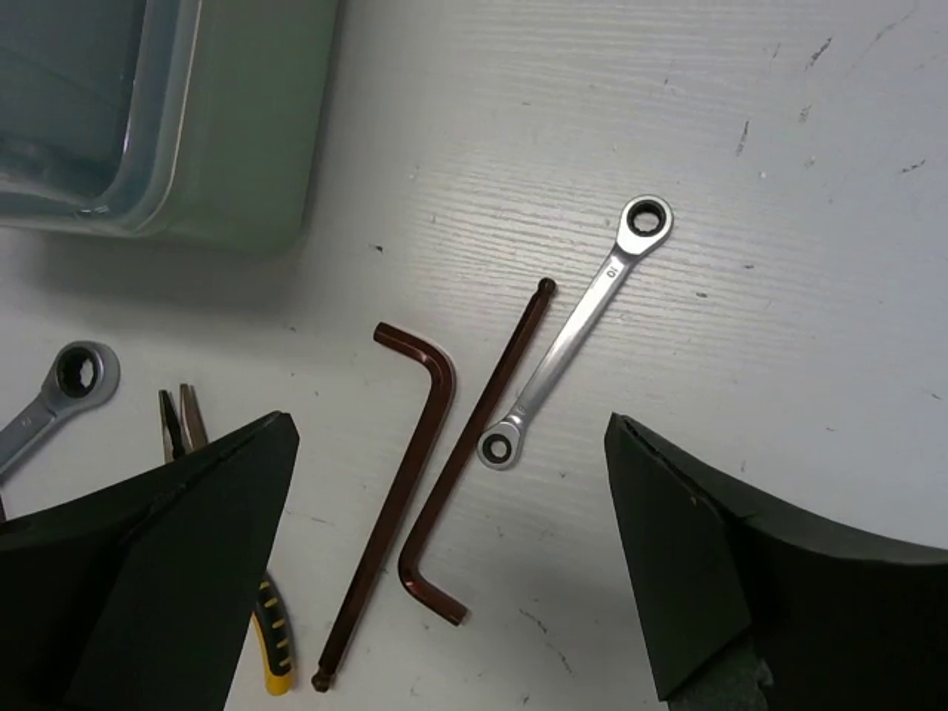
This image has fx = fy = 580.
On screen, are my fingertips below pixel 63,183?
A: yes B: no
A
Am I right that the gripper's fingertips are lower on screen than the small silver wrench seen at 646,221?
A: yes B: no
A
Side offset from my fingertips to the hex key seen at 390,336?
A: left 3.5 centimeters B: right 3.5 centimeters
A
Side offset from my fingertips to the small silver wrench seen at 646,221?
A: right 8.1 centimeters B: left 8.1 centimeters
A
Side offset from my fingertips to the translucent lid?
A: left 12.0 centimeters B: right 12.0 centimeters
A
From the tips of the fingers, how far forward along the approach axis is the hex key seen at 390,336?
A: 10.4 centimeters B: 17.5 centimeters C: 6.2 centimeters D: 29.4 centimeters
A
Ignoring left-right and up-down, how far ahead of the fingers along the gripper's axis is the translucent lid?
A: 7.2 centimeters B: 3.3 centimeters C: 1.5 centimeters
A
